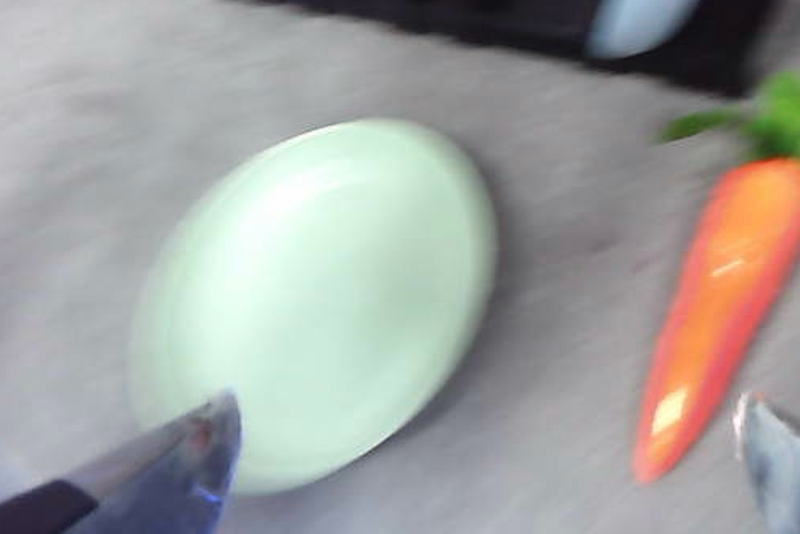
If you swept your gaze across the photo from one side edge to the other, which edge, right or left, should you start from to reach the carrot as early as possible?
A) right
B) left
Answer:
A
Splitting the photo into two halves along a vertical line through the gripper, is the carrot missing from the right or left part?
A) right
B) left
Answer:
B
